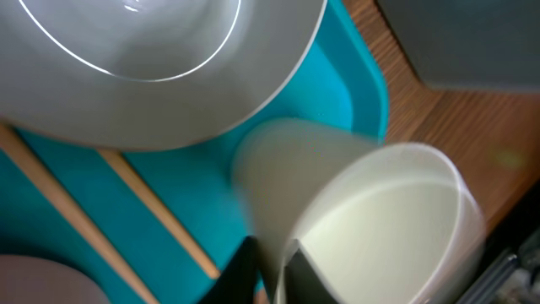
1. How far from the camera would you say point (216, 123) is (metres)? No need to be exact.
Maybe 0.10m.
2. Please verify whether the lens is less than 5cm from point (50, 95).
no
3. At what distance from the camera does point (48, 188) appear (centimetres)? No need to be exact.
12cm, roughly.
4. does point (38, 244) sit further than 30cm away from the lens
no
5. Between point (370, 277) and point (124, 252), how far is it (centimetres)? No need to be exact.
Looks like 12cm.
